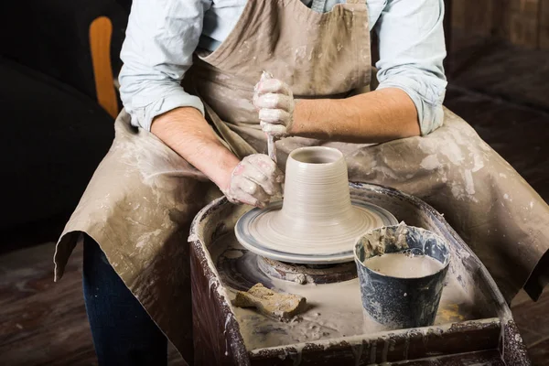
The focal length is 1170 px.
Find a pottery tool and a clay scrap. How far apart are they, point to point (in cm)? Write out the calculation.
Pottery tool: at (270, 136), depth ≈ 189.6 cm
Clay scrap: at (271, 302), depth ≈ 173.4 cm
Gap across the image ≈ 25.2 cm
Depth gap = 189.6 - 173.4 = 16.2 cm
Total distance = √(gap across the image² + depth gap²) = √(25.2² + 16.2²) = 30.0 cm
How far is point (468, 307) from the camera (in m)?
1.726
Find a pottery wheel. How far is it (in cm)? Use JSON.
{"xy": [315, 239], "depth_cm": 184.1}
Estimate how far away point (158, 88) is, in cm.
210.2
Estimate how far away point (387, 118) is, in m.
2.043
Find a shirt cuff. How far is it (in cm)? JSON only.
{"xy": [164, 107], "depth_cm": 207.9}
